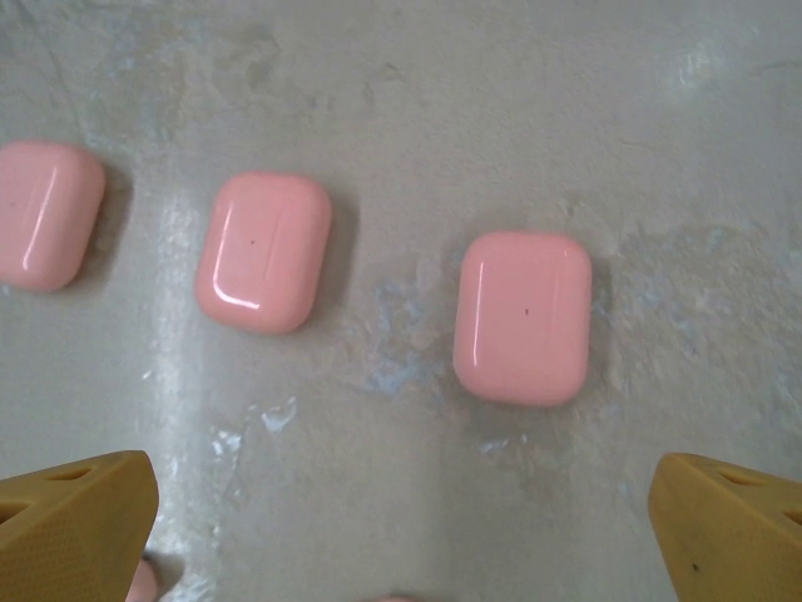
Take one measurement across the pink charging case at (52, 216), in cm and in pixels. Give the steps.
True size ≈ 5.8 cm
Edge pixels: (52, 143), (52, 290)
Apparent size = 290 − 143 = 147 px
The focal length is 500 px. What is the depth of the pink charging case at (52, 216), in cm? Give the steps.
Depth = focal length × true size / apparent size = 500 × 5.8 / 147 = 19.7 cm
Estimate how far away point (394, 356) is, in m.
0.185
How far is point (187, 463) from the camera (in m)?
0.184
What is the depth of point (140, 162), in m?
0.208
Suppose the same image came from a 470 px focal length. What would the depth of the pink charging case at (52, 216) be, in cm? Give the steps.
Depth = focal length × true size / apparent size = 470 × 5.8 / 147 = 18.5 cm
